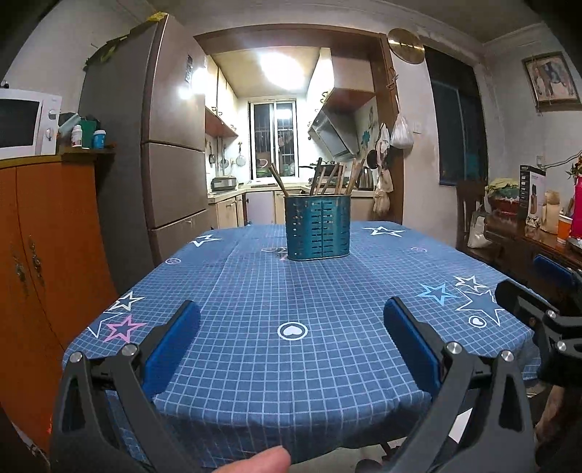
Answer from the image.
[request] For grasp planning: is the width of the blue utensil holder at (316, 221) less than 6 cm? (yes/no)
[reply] No
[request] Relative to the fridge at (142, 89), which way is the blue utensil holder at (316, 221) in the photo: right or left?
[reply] right
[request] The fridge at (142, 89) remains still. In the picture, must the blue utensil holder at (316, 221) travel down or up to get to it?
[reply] up
